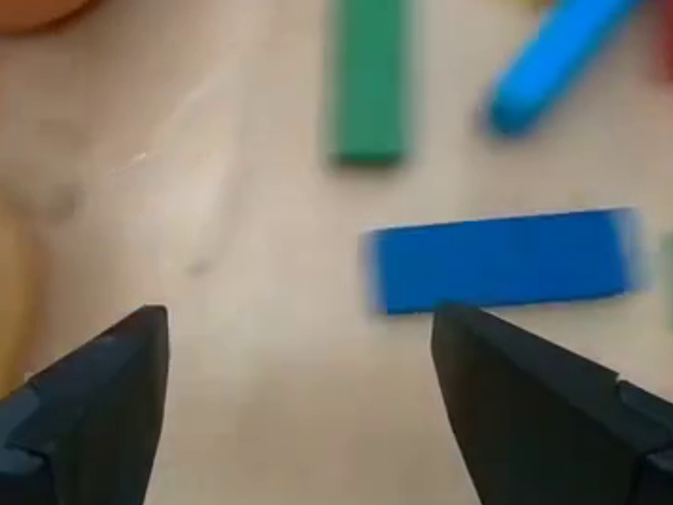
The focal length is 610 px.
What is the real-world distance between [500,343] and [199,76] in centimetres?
15.3

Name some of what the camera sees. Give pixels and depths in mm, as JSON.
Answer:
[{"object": "blue bar", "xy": [500, 258], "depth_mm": 183}]

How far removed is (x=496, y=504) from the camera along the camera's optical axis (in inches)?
3.64

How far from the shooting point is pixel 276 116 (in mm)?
203

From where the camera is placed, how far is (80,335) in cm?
18.7

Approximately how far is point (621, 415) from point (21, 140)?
0.648 feet

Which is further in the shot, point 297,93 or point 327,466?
point 297,93

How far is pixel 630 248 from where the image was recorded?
0.608 ft

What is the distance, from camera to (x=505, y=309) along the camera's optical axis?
194 mm

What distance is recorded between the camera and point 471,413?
0.320 ft

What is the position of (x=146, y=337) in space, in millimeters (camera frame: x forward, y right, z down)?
(87, -28, 12)

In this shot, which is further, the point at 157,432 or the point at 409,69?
the point at 409,69

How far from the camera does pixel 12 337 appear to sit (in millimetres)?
177

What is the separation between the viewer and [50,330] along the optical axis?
18.7cm

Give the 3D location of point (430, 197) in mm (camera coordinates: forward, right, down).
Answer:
(200, 29, -17)

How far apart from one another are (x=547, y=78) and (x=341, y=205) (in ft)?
0.23

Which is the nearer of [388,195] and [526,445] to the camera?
[526,445]

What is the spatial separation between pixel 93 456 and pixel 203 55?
169 millimetres
